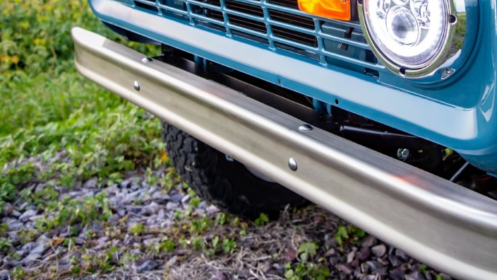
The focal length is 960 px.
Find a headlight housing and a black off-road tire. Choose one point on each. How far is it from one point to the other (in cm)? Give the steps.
Headlight housing: at (410, 8), depth ≈ 146.3 cm
Black off-road tire: at (224, 177), depth ≈ 243.2 cm
Gap in the image plane ≈ 58.0 cm
Depth gap = 243.2 - 146.3 = 96.9 cm
Total distance = sqrt(gap in the image plane^2 + depth gap^2) = sqrt(58.0^2 + 96.9^2) = 112.9 cm
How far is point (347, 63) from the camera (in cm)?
163.7
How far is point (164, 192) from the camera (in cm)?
275.8
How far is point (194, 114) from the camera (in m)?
1.85
